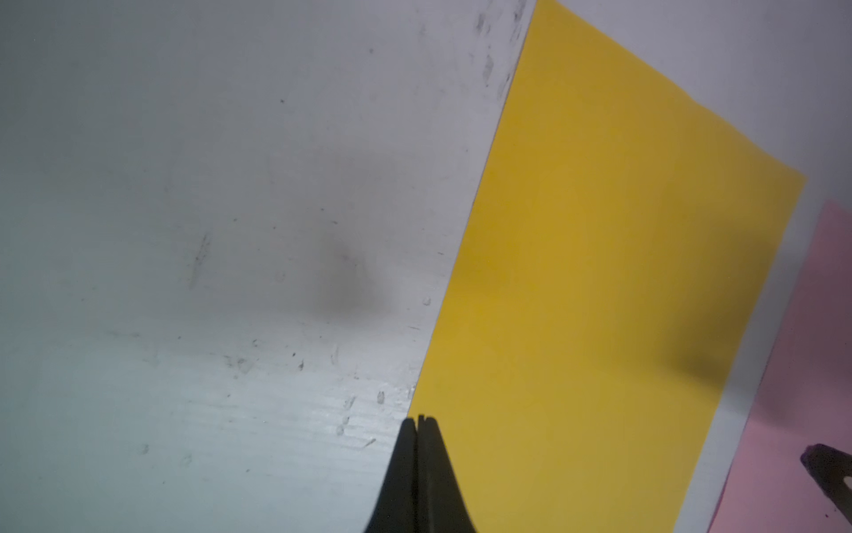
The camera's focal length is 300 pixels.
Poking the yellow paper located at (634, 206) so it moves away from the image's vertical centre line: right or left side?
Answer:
Left.
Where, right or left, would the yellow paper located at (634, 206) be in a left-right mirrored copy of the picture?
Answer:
Left.
